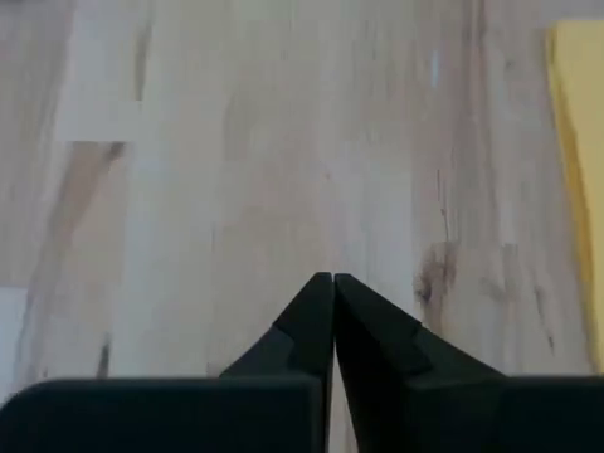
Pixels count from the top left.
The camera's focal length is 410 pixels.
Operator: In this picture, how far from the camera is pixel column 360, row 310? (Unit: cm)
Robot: The camera is 8.1 centimeters from pixel column 360, row 310.
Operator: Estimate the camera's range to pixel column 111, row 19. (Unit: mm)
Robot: I'd say 216 millimeters.
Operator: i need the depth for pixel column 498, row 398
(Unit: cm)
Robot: 3.6 centimeters.
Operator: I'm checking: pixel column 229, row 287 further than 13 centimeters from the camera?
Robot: Yes
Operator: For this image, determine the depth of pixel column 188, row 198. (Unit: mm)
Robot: That's 191 millimeters.
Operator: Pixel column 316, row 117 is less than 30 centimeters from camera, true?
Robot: Yes
